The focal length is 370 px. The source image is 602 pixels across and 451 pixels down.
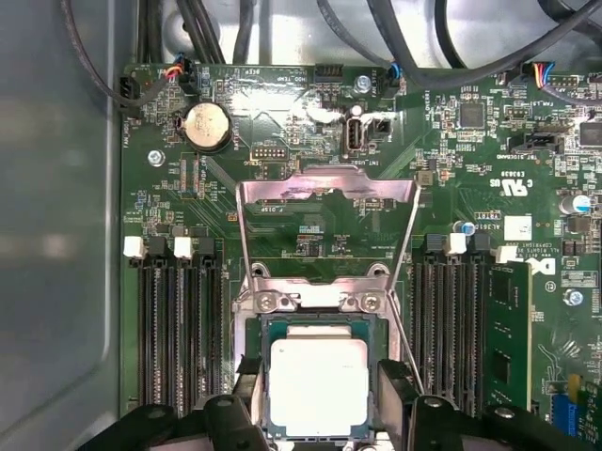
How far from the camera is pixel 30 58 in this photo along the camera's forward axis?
0.380ft

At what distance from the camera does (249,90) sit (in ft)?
0.570

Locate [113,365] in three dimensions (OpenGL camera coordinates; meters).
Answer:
(-0.084, -0.061, -0.168)

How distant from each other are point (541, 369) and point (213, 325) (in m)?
0.157

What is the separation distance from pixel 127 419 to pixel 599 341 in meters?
0.205

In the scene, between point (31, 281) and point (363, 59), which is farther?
point (363, 59)

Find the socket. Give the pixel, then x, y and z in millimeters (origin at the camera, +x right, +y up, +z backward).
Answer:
(293, 318), at (-3, -40, -167)

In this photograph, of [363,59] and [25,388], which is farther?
[363,59]

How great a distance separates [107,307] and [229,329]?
5.4 centimetres

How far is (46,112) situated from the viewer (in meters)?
0.124

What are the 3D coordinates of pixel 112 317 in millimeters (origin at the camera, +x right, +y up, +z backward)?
(-84, -39, -167)

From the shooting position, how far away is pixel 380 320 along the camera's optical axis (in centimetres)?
17.2

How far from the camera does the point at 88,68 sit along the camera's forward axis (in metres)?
0.137

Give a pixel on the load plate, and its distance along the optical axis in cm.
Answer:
(327, 202), 17.4 cm

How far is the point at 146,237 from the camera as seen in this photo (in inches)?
6.77

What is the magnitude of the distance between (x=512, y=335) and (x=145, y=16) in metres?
0.227

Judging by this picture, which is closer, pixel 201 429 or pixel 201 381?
pixel 201 429

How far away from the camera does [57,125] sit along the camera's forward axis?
0.427ft

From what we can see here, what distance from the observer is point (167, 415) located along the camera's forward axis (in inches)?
3.97

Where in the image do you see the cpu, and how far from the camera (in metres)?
(318, 385), 0.165 metres
